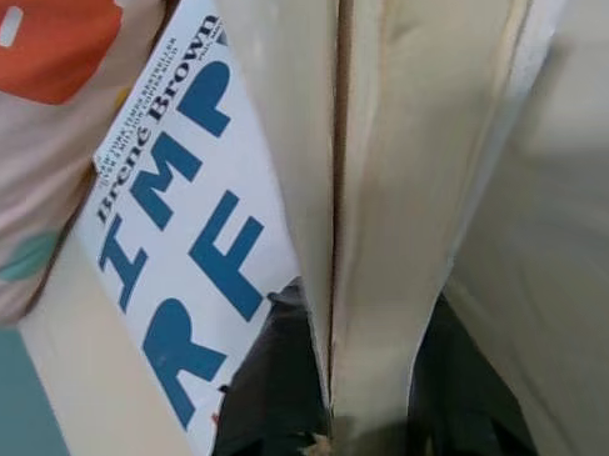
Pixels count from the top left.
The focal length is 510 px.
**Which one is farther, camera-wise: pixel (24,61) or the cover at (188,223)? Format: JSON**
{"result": "pixel (24,61)"}

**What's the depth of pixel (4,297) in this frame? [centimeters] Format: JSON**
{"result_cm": 33.0}

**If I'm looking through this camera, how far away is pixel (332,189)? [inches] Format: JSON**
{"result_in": 2.4}

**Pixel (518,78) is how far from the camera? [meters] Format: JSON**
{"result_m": 0.060}

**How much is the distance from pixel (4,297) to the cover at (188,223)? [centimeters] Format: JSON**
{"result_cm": 23.5}

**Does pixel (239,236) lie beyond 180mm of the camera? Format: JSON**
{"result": false}

